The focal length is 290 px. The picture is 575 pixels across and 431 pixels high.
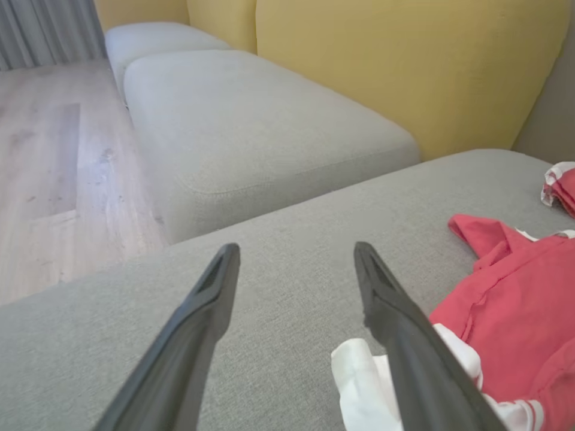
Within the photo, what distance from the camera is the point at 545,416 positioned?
0.500 ft

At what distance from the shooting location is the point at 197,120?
2.116 feet

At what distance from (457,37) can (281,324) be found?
657 mm

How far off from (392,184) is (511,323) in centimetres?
27.4

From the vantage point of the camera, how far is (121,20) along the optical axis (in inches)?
79.75

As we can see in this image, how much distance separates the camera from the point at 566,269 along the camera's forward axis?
22.6cm

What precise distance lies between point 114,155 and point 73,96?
1.01 meters

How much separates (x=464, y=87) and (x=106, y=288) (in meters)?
0.71

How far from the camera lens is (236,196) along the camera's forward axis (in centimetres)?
48.8

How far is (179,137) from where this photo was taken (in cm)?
60.2

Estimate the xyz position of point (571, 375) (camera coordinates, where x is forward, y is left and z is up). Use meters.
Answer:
(0.170, -0.184, -0.103)

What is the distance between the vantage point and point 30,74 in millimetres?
2338

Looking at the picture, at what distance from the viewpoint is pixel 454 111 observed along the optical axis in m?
0.63

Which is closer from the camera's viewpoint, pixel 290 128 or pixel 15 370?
pixel 15 370

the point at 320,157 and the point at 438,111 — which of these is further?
the point at 438,111

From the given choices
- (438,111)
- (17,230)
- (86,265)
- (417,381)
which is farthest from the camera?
(17,230)

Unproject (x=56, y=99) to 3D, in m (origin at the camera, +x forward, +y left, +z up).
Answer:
(1.865, 1.465, 0.741)

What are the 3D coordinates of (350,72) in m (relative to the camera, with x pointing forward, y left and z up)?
(0.866, -0.185, 0.420)

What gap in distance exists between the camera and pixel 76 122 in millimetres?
1555

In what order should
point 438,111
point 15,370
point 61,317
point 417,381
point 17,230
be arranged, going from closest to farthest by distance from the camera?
point 417,381
point 15,370
point 61,317
point 438,111
point 17,230

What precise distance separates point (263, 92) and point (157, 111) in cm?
26.8

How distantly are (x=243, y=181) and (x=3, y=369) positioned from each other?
0.36m

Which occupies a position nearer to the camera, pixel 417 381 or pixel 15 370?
pixel 417 381
